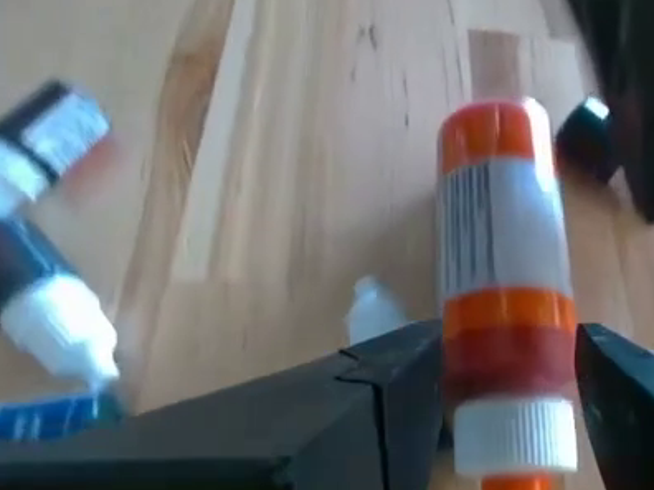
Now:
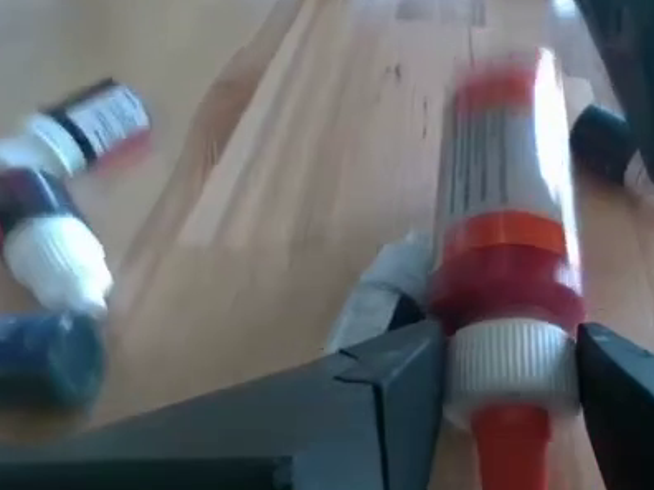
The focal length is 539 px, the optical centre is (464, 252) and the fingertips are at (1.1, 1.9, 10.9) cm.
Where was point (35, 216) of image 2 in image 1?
[28, 285]
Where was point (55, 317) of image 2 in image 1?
[82, 407]
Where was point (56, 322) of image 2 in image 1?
[87, 414]
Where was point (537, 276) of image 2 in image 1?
[532, 356]
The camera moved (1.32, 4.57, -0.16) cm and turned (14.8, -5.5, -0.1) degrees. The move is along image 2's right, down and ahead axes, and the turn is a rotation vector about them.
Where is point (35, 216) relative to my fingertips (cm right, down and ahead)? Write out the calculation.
Match in image 1: (28, 285)
Lens distortion: small
Corrected for the turn = (28, 285) rotated by (-14.8, 5.5, 0.1) degrees = (89, 422)
Disparity in y = 422 - 216 = 206 px
Pixels from centre = 422 - 252 = 170 px
Depth = (focal length * move down - pixels from centre * move ahead) / disparity = (539 * 4.57 - 170 * (-0.16)) / 206 = (2463.23 - (-27.2)) / 206 = 2490.43 / 206 = 12.1 cm
Right of the camera ≈ -9.8 cm
Down from the camera ≈ -0.8 cm
Offset = (right, down, depth) - fingertips = (-9.8, -0.8, 12.1) - (1.1, 1.9, 10.9) = (-10.9, -2.7, 1.2) cm
Between the fingers? no
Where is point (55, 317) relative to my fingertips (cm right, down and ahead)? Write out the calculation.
Match in image 1: (82, 407)
Lens distortion: small
Corrected for the turn = (82, 407) rotated by (-14.8, 5.5, 0.1) degrees = (117, 557)
Disparity in y = 557 - 317 = 240 px
Pixels from centre = 557 - 252 = 305 px
Depth = (focal length * move down - pixels from centre * move ahead) / disparity = (539 * 4.57 - 305 * (-0.16)) / 240 = (2463.23 - (-48.8)) / 240 = 2512.03 / 240 = 10.5 cm
Right of the camera = (x - centre x) * depth / focal length = (55 - 464) * 10.5 / 539 = -8.0 cm
Down from the camera = (y - centre y) * depth / focal length = (317 - 252) * 10.5 / 539 = 1.3 cm
Offset = (right, down, depth) - fingertips = (-8.0, 1.3, 10.5) - (1.1, 1.9, 10.9) = (-9.1, -0.6, -0.4) cm
Between the fingers? no
